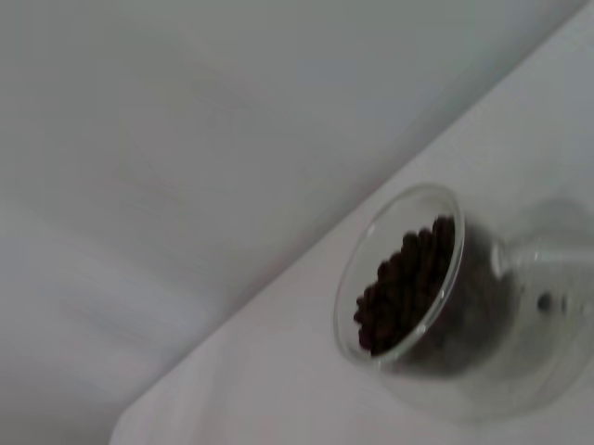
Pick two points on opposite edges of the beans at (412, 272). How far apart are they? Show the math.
Real size ≈ 6.8 cm
Edges: (364, 348), (449, 217)
Apparent size = √((449 − 364)² + (348 − 217)²) = 156 px
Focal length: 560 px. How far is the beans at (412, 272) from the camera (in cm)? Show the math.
Distance from the camera = focal length × real size ÷ apparent size = 560 × 6.8 ÷ 156 = 24.4 cm
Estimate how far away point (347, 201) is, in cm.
51.0
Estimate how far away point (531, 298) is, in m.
0.269
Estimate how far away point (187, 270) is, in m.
0.609
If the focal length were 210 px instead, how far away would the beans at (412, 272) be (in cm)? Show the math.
Distance from the camera = focal length × real size ÷ apparent size = 210 × 6.8 ÷ 156 = 9.2 cm
